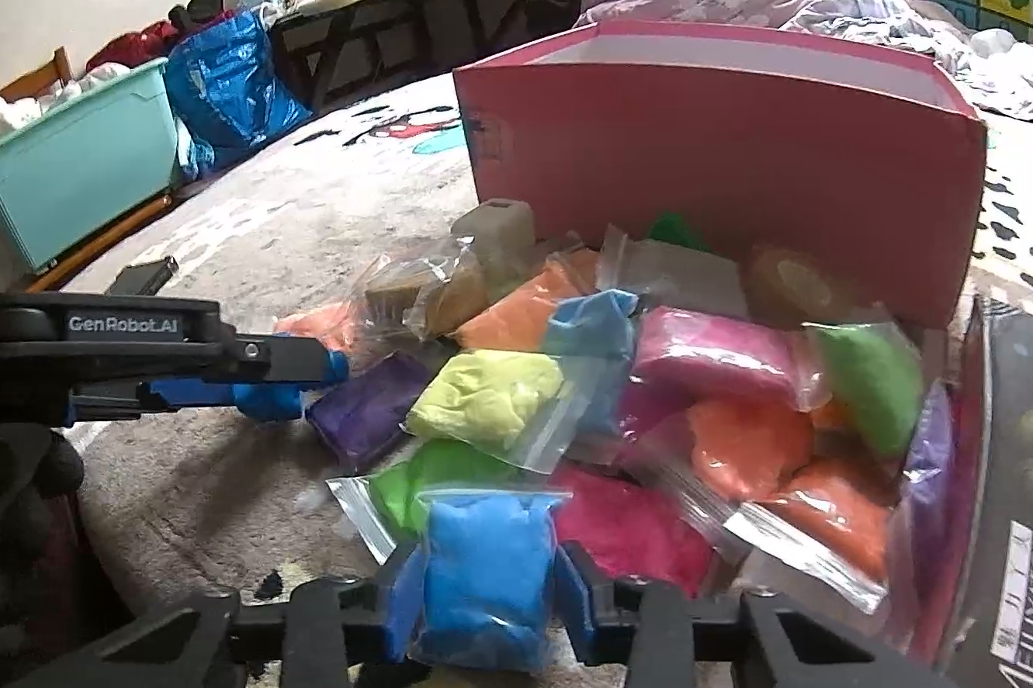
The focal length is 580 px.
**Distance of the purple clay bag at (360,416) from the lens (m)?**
The purple clay bag at (360,416) sits about 0.223 metres away.

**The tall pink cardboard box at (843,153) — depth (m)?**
Roughly 0.191 metres from the viewpoint.

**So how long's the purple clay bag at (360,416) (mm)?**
Around 51 millimetres, longest side.

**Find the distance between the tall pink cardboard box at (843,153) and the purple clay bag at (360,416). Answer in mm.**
Best guess: 231 millimetres.

